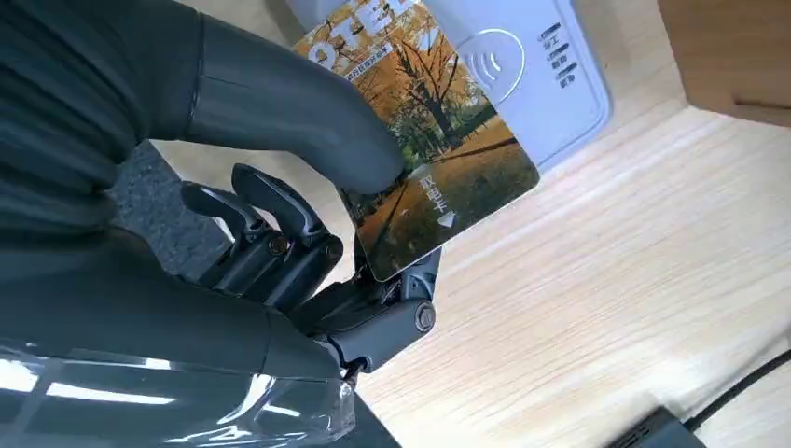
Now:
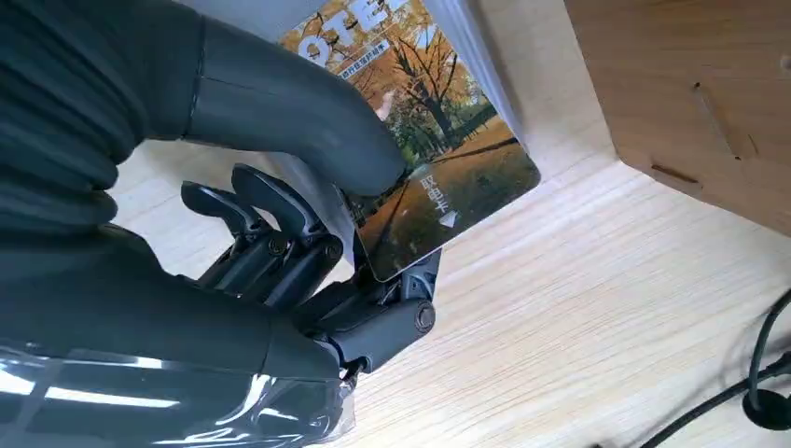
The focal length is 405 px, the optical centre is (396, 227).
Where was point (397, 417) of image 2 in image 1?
[468, 382]
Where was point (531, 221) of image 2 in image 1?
[602, 173]
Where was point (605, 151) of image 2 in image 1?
[678, 96]
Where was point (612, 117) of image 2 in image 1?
[686, 58]
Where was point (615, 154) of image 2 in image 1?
[685, 99]
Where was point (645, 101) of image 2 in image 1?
[734, 31]
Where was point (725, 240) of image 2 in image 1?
out of view
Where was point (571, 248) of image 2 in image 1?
[641, 200]
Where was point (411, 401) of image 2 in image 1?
[482, 365]
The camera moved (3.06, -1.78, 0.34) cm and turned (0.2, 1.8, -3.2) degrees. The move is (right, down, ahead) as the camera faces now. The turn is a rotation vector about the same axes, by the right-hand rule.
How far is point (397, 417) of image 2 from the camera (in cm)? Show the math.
Same point in image 1: (468, 382)
Lens distortion: small
Without the rotation = (468, 382) rotated by (-0.2, -1.8, 3.2) degrees = (446, 386)
Parallax in x = 446 − 397 = 49 px
Pixels from centre = 446 − 396 = 50 px
Depth = (focal length × move right − pixels from centre × move ahead) / parallax = (405 × 3.06 − 50 × 0.34) / 49 = (1239.3 − 17) / 49 = 1222.3 / 49 = 24.9 cm
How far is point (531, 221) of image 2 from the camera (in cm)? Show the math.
Same point in image 1: (602, 173)
Lens distortion: small
Without the rotation = (602, 173) rotated by (-0.2, -1.8, 3.2) degrees = (589, 186)
Parallax in x = 589 − 531 = 58 px
Pixels from centre = 589 − 396 = 193 px
Depth = (focal length × move right − pixels from centre × move ahead) / parallax = (405 × 3.06 − 193 × 0.34) / 58 = (1239.3 − 65.62) / 58 = 1173.68 / 58 = 20.2 cm
